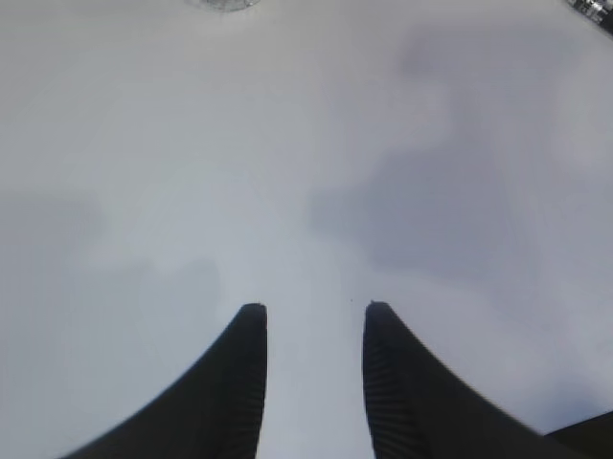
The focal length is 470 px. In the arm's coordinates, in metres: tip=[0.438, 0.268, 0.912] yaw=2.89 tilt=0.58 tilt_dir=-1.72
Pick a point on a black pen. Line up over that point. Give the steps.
Black pen: pixel (597, 16)
Spot straight below the gripper: (328, 324)
Gap right in the picture ≈ 0.152 m
Gap up in the picture ≈ 0.172 m
Picture right, in the arm's axes = (cos(yaw), sin(yaw)) = (cos(2.89), sin(2.89)) = (-0.969, 0.249)
Picture up, in the arm's axes = (-sin(yaw), cos(yaw)) = (-0.249, -0.969)
Move = gap right × picture right + gap up × picture up = 0.152 × (-0.969, 0.249) + 0.172 × (-0.249, -0.969) = (-0.190, -0.129) m
New position = tip + move = (0.438, 0.268) + (-0.190, -0.129) = (0.248, 0.139) m
Length of the move = √((-0.190)² + (-0.129)²) = 0.230 m
Lined up before moving (within 0.02 m)? 0.230 ≥ 0.02, so no
